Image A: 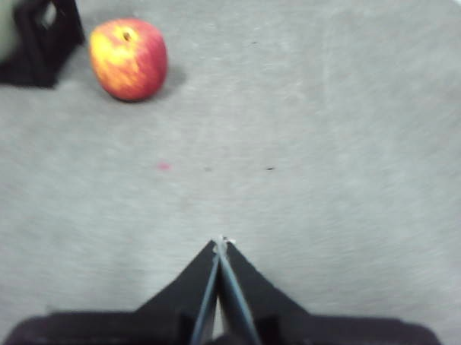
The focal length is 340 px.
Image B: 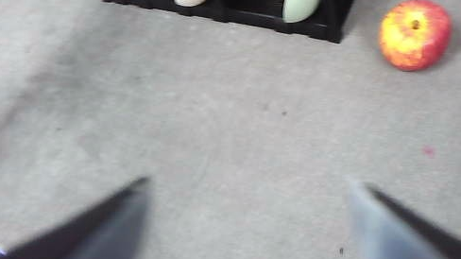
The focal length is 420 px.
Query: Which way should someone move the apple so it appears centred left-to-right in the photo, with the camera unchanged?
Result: left
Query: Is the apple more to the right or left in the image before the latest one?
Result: left
